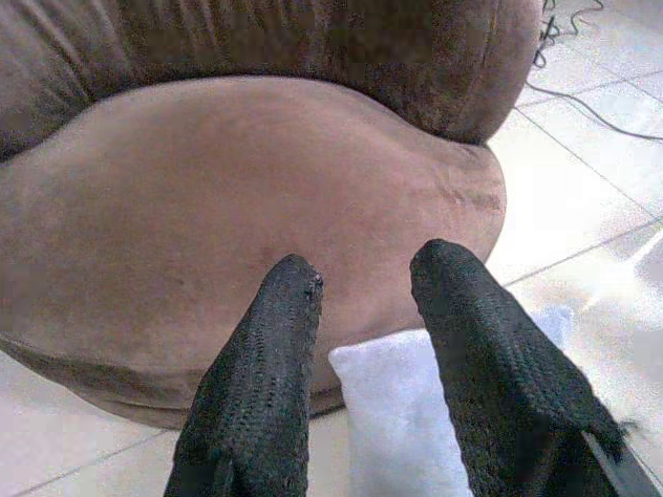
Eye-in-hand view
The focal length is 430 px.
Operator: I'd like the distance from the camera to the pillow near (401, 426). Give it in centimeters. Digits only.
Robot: 45.7
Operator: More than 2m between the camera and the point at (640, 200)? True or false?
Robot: False
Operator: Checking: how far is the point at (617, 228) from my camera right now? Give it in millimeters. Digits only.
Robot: 1092
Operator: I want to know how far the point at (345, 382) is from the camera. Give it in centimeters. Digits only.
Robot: 46.3
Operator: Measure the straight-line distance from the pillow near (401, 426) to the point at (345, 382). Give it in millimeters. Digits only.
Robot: 75
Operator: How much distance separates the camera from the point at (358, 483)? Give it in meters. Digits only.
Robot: 0.534
